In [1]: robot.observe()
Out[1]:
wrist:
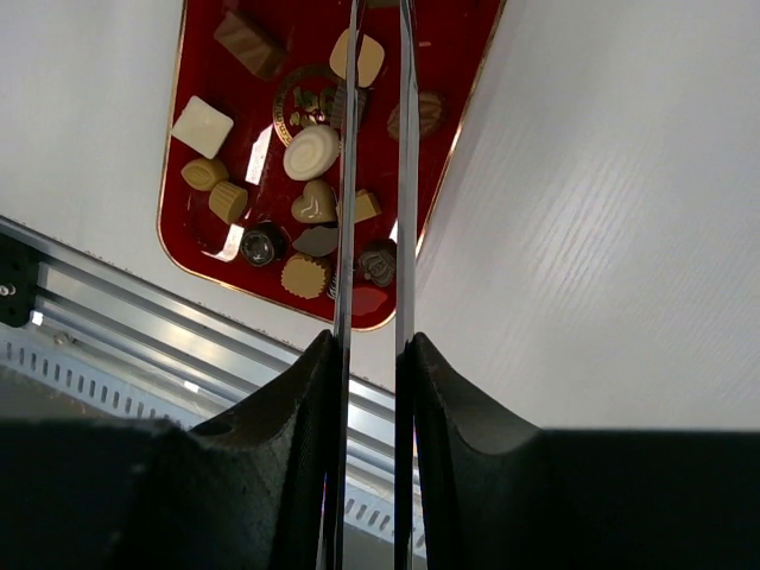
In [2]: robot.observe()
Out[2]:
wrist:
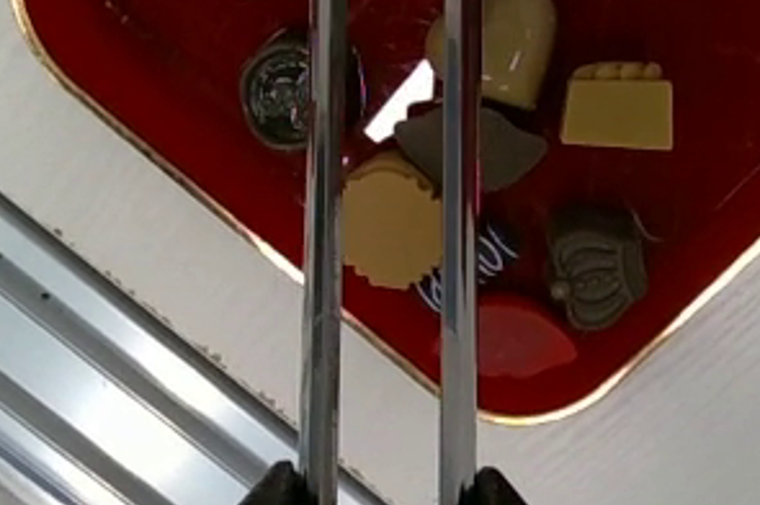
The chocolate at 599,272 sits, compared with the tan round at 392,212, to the right in the photo.
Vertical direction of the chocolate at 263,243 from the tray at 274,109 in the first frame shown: down
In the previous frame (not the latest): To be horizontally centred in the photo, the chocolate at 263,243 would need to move right.
